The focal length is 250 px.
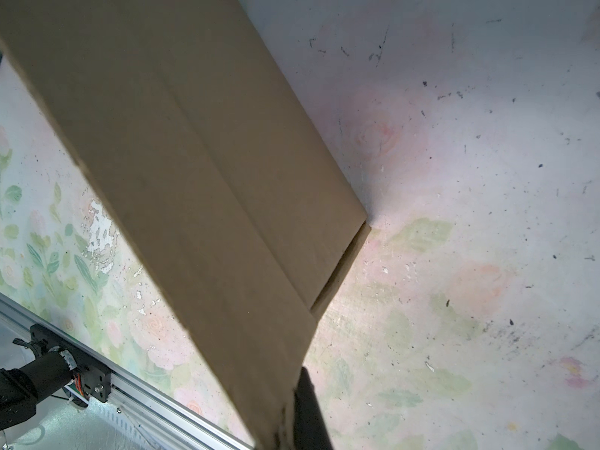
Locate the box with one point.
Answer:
(196,174)

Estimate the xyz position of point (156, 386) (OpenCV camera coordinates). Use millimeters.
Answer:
(-230, 242, 384)

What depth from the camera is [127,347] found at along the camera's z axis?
388 mm

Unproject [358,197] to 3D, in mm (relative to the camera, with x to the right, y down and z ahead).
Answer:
(54, -23, 241)

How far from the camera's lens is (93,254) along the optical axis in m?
0.372

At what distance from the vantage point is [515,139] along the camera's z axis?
20.0 cm

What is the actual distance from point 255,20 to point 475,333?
334 millimetres

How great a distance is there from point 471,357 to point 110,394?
558 millimetres

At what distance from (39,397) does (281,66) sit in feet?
1.901

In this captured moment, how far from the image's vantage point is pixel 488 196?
21.1 centimetres

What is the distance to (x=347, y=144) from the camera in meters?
0.236

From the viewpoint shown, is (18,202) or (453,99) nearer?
(453,99)

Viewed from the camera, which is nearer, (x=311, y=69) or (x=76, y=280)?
(x=311, y=69)

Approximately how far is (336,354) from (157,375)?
295 millimetres

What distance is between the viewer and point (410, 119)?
21.8 cm

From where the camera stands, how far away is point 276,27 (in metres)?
0.237

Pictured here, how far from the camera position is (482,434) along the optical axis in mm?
245

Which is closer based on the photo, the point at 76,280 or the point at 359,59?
the point at 359,59
